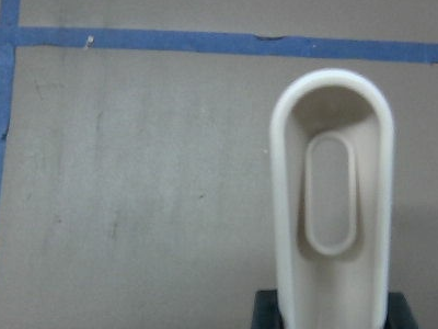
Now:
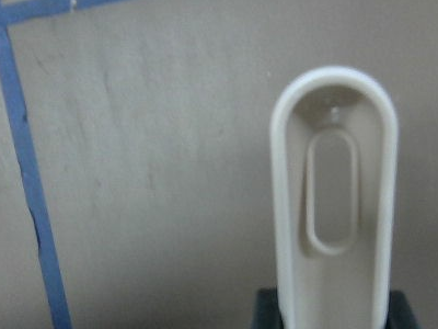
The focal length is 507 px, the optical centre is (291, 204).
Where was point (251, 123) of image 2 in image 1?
[234, 194]
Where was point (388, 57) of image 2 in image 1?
hidden
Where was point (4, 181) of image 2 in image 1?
out of view
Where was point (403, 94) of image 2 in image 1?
[393, 201]
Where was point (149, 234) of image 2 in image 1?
[96, 285]
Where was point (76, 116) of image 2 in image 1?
[57, 147]
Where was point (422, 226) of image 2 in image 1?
out of view
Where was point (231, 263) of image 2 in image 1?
out of view
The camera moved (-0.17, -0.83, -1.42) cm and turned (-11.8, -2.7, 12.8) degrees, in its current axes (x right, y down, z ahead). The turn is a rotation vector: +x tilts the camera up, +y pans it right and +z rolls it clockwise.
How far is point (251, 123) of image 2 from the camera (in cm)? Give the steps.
In image 1: (234, 194)
Lens distortion: small
With the camera's turn undone = (234, 194) rotated by (11.8, 2.7, -12.8) degrees = (244, 99)
Parallax in y = 99 - 123 = -24 px
Pixels from centre = 99 - 204 = -105 px
Depth = (focal length · move down - pixels from centre · move ahead) / parallax = (507 · (-0.83) - (-105) · (-1.42)) / (-24) = (-420.81 - 149.1) / (-24) = -569.91 / (-24) = 23.7 cm
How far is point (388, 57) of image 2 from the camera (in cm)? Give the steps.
In image 1: hidden, so can't triangulate
Estimated depth ≈ 23.9 cm
